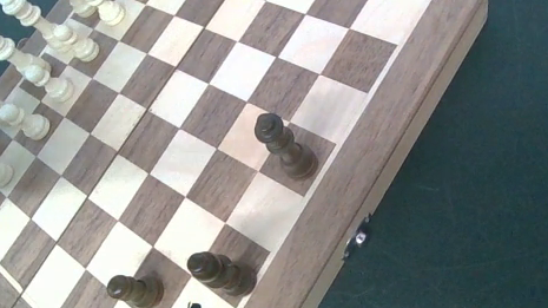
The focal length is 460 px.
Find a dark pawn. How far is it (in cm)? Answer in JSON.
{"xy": [298, 157], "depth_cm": 21.3}
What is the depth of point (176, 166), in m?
0.253
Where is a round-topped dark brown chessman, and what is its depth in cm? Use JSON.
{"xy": [144, 293], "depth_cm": 21.8}
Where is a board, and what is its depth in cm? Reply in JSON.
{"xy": [343, 39], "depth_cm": 24.9}
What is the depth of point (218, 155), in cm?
24.8
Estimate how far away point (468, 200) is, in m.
0.223
